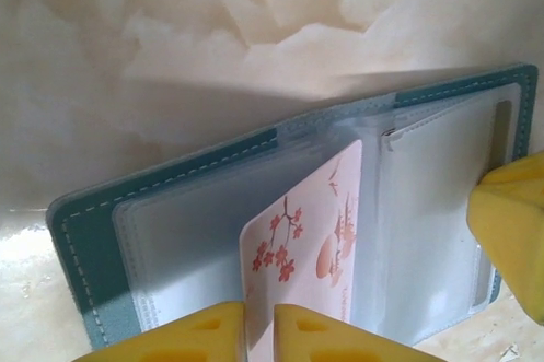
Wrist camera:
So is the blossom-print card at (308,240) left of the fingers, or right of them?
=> right
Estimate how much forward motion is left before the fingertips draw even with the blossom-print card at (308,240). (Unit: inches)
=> 0.8
